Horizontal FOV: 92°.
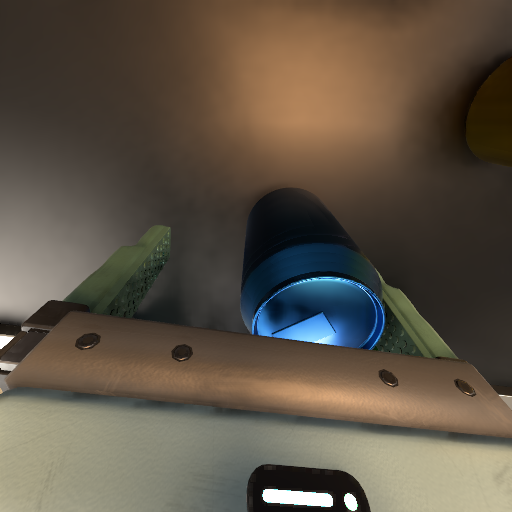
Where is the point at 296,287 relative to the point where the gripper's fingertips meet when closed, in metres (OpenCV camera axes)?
(0.012, 0.012, -0.058)

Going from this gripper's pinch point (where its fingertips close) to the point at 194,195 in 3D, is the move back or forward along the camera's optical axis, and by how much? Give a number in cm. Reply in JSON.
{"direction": "forward", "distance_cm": 4.2}

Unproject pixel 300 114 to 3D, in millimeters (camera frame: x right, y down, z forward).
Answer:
(30, -96, 168)

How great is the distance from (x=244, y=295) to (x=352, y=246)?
5.1 cm

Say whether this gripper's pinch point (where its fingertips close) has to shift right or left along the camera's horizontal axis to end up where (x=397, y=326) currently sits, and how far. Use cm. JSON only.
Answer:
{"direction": "right", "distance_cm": 5.6}

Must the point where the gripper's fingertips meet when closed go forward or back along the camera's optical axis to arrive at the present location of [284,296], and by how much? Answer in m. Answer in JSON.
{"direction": "back", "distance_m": 0.056}

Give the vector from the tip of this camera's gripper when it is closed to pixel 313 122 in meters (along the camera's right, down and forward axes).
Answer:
(0.036, -0.092, 0.018)

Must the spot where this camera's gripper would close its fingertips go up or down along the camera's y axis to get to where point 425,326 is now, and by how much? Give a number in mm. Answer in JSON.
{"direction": "down", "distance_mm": 29}

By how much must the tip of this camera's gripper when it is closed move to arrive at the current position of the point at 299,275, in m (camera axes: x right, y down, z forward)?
(0.012, 0.007, -0.060)

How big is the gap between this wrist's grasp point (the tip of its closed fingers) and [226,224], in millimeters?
67

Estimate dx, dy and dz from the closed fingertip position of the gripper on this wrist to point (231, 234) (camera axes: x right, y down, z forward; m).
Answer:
(-0.025, -0.019, 0.059)

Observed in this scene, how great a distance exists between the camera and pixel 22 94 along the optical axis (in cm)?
16.2

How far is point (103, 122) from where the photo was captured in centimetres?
17.0

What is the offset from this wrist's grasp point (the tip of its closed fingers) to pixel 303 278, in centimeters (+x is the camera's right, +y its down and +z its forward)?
(1.3, 0.8, -6.3)

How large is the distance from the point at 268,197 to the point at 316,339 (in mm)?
103

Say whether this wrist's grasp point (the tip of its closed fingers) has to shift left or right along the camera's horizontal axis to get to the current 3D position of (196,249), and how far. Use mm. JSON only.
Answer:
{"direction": "left", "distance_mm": 56}

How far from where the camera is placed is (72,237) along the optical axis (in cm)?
21.3

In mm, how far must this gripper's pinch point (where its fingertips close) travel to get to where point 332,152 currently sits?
96

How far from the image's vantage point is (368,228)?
209mm

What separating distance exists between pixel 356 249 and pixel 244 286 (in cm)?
5.1
